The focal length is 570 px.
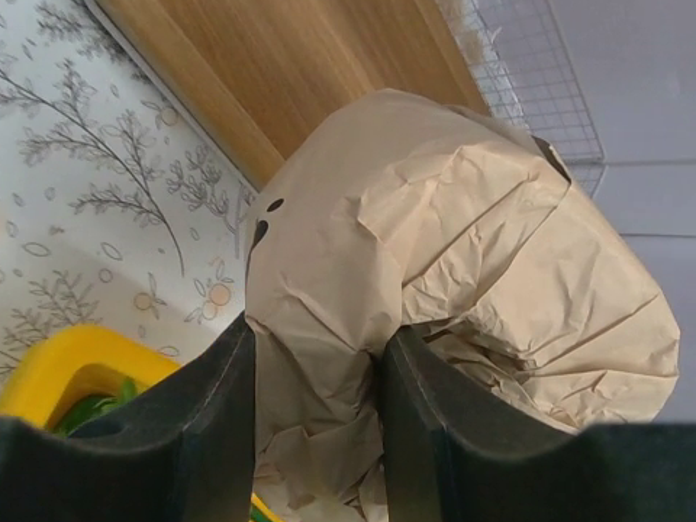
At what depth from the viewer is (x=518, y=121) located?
0.489m

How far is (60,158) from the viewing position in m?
0.235

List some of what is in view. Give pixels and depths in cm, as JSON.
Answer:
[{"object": "crumpled tan paper towel roll", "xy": [442, 257], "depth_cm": 11.9}]

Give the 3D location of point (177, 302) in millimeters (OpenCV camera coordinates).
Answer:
(-85, 21, 281)

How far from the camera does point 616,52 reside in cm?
43.3

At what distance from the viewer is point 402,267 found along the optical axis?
117 mm

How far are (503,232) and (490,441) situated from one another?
61 millimetres

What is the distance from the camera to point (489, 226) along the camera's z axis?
11.9 centimetres

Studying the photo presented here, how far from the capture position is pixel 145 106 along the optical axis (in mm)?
259

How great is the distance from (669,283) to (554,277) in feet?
1.505

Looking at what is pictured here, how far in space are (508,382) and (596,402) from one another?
0.073ft

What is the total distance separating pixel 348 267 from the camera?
116 mm

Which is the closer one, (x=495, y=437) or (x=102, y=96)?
(x=495, y=437)

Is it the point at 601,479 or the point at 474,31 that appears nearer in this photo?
the point at 601,479

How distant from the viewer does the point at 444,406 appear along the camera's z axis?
85 millimetres

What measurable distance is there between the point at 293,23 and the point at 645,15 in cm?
26.5

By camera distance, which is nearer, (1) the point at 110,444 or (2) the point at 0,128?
(1) the point at 110,444

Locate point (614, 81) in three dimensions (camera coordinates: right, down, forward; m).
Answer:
(0.210, -0.142, 0.453)
